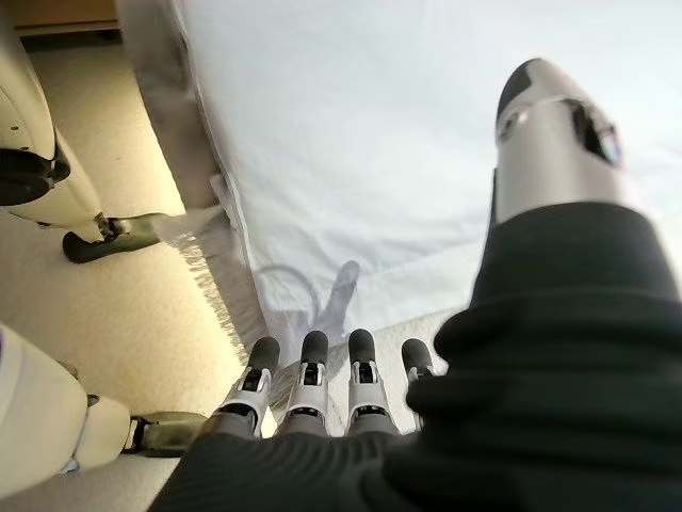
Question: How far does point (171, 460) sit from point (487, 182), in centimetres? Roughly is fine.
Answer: 58 centimetres

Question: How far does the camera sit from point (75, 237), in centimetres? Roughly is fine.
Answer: 60 centimetres

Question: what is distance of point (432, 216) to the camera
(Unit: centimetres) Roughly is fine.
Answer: 29 centimetres

